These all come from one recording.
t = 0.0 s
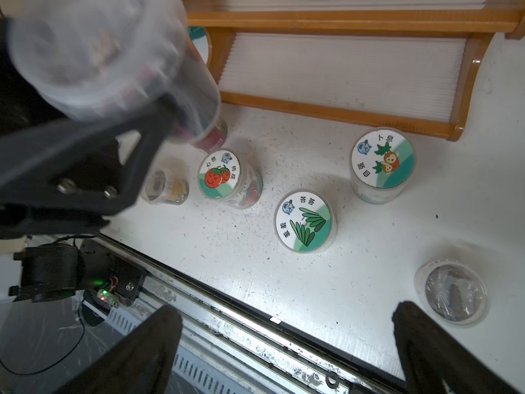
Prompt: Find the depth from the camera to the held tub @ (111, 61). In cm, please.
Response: 9.5 cm

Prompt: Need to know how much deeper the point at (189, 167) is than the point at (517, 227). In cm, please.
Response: 23.0 cm

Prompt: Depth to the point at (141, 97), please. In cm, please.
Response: 10.3 cm

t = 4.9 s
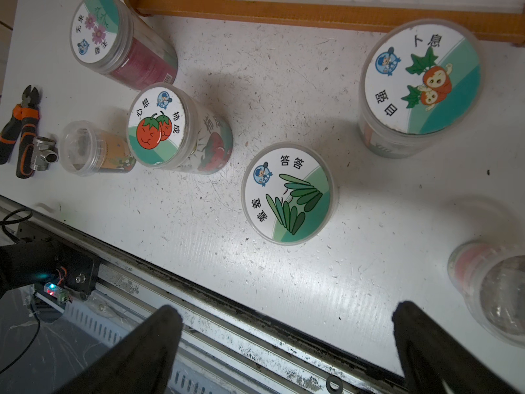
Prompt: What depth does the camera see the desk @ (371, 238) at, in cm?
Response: 23.8 cm

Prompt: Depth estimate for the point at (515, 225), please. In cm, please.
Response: 19.2 cm

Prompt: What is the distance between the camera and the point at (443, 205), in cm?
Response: 21.3 cm

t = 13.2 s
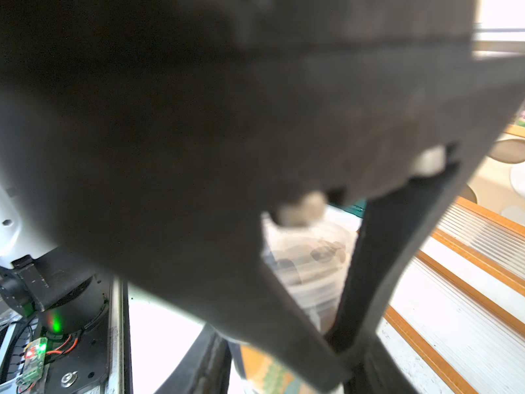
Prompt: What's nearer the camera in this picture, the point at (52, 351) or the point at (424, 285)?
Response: The point at (52, 351)

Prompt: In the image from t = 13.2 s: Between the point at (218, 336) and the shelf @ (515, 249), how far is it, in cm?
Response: 39.5 cm

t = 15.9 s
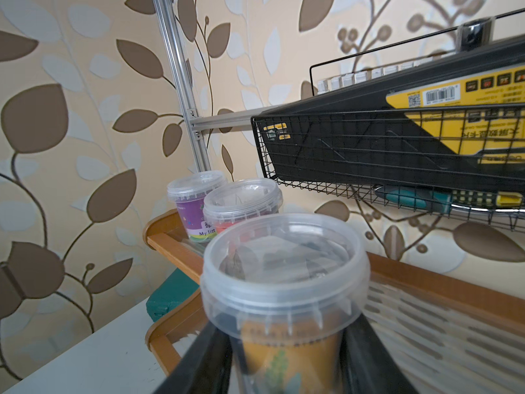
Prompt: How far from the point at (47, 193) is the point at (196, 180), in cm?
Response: 46.9 cm

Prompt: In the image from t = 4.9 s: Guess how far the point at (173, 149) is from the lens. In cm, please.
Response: 23.0 cm

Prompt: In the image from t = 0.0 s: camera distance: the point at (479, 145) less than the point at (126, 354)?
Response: No

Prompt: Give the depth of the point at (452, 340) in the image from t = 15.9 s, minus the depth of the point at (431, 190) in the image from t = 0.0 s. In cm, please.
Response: -20.2 cm

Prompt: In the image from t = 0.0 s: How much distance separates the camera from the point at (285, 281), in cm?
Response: 37.1 cm

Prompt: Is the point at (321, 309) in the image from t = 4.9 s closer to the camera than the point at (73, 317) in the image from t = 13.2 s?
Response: Yes

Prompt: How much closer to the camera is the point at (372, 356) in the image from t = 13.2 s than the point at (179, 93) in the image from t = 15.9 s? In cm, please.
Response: 62.5 cm

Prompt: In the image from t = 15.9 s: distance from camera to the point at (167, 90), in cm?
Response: 66.8 cm

